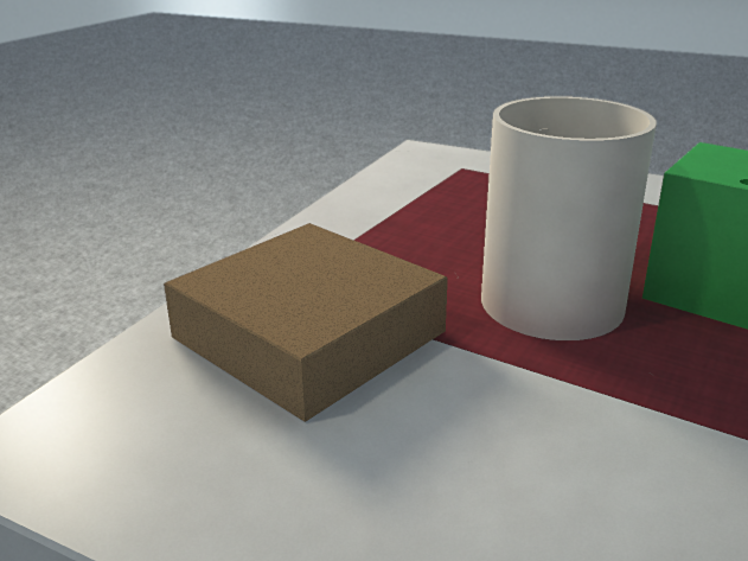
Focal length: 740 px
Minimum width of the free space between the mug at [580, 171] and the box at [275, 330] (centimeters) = 3.1
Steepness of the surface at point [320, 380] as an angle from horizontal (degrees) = 90
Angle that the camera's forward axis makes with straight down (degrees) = 62
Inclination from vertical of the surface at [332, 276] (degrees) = 90
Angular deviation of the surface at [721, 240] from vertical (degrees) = 0
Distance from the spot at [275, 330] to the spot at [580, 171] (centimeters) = 16.1
